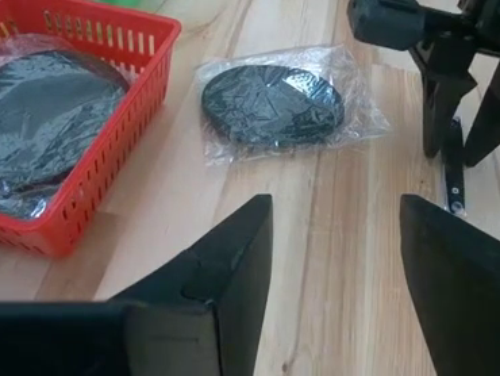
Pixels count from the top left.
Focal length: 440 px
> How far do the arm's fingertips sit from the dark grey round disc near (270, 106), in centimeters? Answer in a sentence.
Distance from the claw tips to the dark grey round disc near (270, 106) is estimated at 19.5 centimetres.
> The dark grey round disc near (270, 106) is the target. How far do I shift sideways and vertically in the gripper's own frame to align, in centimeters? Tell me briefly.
Move 3.3 centimetres left and 2.7 centimetres down.
